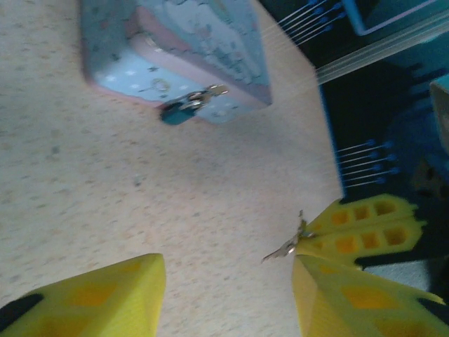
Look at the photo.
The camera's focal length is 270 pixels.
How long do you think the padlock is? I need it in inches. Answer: approximately 2.7 inches
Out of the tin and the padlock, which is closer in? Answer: the tin
